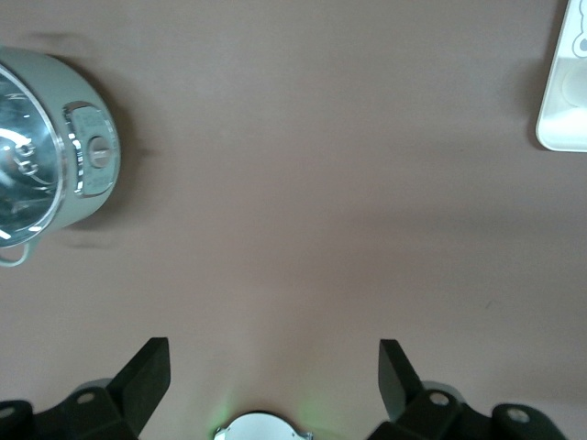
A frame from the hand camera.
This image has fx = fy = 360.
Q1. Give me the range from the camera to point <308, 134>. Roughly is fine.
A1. Approx. 51 centimetres.

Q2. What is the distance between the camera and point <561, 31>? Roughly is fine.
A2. Approx. 44 centimetres.

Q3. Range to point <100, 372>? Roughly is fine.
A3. Approx. 69 centimetres.

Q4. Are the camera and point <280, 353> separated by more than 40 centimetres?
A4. Yes.

